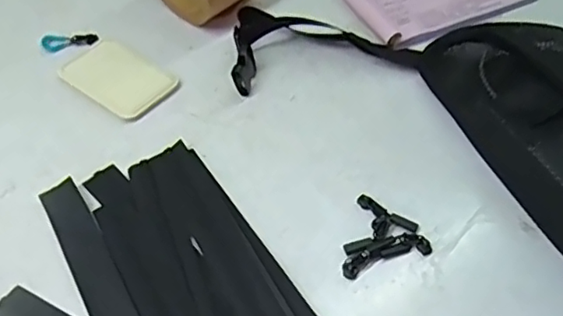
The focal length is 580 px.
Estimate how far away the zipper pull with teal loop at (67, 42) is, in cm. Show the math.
Endpoints: (40, 42), (99, 40)
Physical size ≈ 5.9 cm
Size in pixels = √((99 − 40)² + (42 − 40)²) = 59 px
Depth = focal length × physical size / size in pixels = 580 × 5.9 / 59 = 58.0 cm
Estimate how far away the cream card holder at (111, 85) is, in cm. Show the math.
Endpoints: (58, 72), (178, 82)
Physical size ≈ 11.5 cm
Size in pixels = √((178 − 58)² + (82 − 72)²) = 120 px
Depth = focal length × physical size / size in pixels = 580 × 11.5 / 120 = 55.6 cm
